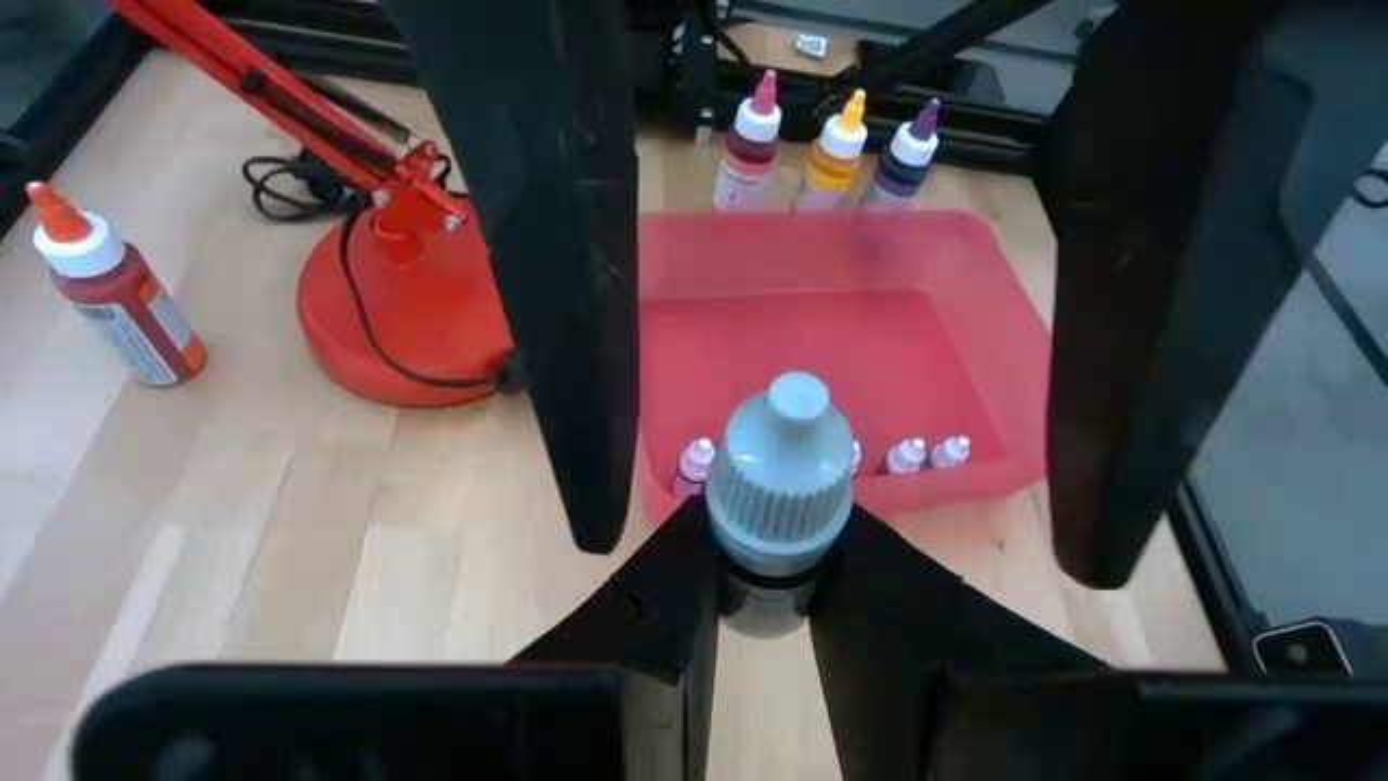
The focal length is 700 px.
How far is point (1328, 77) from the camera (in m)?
0.06
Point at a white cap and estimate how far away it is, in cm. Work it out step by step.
Pixel: (777, 491)
Opposite edges: (712, 474), (849, 474)
Apparent size = 849 − 712 = 137 px
True size ≈ 1.6 cm
Depth = focal length × true size ÷ apparent size = 700 × 1.6 ÷ 137 = 8.2 cm
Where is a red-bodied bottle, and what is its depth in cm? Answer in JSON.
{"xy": [749, 155], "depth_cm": 45.2}
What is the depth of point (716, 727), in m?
0.33
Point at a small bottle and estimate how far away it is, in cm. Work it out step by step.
Pixel: (103, 278)
Opposite edges: (77, 309), (140, 255)
Apparent size = √((140 − 77)² + (309 − 255)²) = 83 px
True size ≈ 3.6 cm
Depth = focal length × true size ÷ apparent size = 700 × 3.6 ÷ 83 = 30.4 cm
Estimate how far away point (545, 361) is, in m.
0.08
